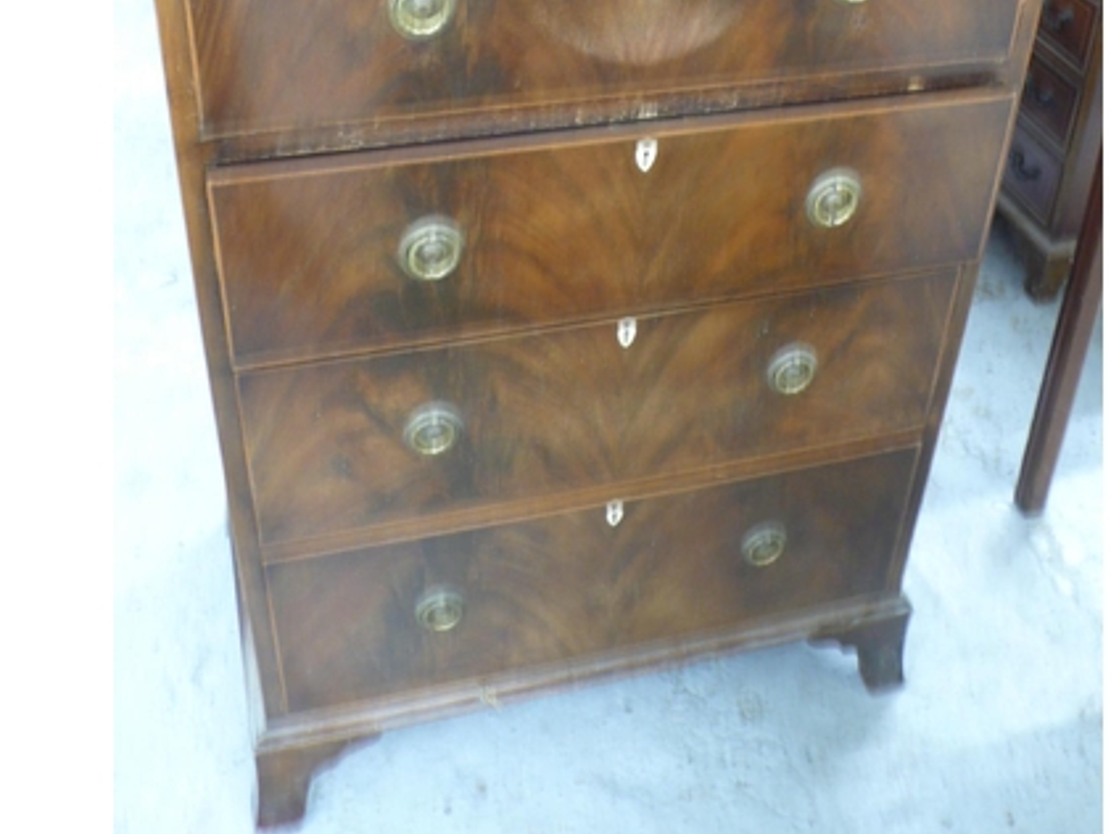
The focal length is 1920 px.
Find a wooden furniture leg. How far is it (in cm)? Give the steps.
Pixel: (1064, 354)
Edges: (1027, 515), (1101, 149)
Apparent size = sqrt((1101 - 1027)**2 + (515 - 149)**2) = 373 px
Actual size ~ 43.3 cm
Distance = focal length * actual size / apparent size = 1920 * 43.3 / 373 = 222.9 cm
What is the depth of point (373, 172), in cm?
153.4
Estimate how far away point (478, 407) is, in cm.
169.5
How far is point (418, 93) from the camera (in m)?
1.519
